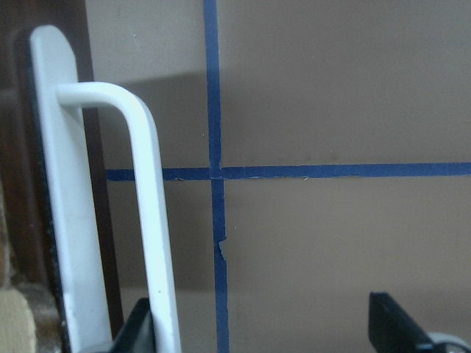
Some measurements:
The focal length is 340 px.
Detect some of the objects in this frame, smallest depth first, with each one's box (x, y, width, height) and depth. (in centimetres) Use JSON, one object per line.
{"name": "dark brown wooden door", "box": [0, 0, 123, 337], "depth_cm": 13.9}
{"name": "white door handle", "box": [30, 26, 151, 327], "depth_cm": 14.3}
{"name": "blue tape", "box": [222, 163, 249, 16], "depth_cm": 25.8}
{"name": "blue tape", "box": [204, 0, 18, 178], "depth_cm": 26.4}
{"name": "blue tape", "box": [211, 179, 19, 174], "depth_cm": 27.1}
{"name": "blue tape", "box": [106, 168, 103, 14], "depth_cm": 27.2}

